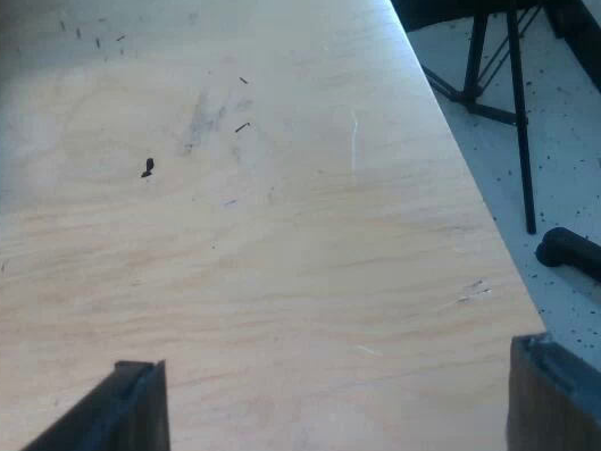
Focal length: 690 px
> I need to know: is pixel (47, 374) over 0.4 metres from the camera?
no
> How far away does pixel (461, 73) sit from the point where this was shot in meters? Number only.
1.409
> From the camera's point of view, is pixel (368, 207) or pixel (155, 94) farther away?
pixel (155, 94)
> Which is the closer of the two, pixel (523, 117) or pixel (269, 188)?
pixel (269, 188)
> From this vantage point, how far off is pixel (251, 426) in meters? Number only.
0.286
